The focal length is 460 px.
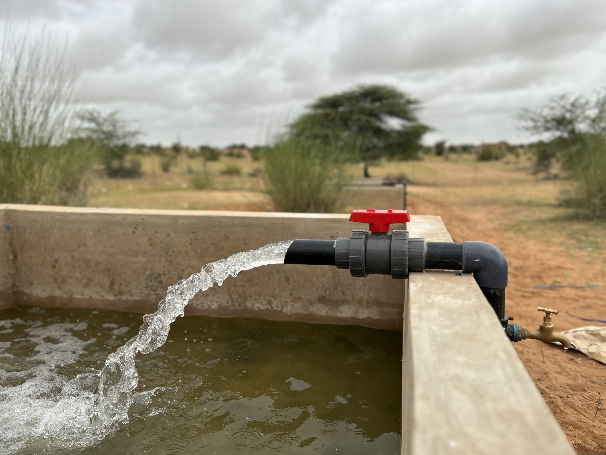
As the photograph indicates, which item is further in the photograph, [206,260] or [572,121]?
[572,121]

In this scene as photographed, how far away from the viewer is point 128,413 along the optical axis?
2250 millimetres

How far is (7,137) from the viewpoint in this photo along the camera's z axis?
506cm

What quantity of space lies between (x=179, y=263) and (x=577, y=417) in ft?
8.75

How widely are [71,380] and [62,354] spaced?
39cm

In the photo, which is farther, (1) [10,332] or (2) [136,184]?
(2) [136,184]

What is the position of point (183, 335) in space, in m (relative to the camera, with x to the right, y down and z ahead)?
(-0.82, 0.74, 3.20)

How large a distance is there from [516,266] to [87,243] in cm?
459

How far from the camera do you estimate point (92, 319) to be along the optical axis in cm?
349

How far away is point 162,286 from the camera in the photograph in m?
3.57

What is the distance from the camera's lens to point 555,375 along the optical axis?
268cm

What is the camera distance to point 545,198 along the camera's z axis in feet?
42.2

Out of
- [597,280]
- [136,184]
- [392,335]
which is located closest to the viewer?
[392,335]

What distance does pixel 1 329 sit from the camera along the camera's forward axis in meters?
3.32

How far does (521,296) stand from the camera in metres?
4.35

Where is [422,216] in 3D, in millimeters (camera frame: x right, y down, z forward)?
(795, -76, 3089)

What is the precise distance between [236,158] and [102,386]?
1496 inches

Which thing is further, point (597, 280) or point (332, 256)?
point (597, 280)

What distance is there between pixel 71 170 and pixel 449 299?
6.24 meters

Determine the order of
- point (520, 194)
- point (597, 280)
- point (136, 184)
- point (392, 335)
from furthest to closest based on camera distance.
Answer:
point (136, 184), point (520, 194), point (597, 280), point (392, 335)

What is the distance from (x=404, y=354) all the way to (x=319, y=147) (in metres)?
6.29

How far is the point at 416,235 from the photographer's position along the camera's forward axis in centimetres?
255

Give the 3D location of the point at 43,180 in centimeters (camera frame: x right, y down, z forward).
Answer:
(-298, -54, 536)
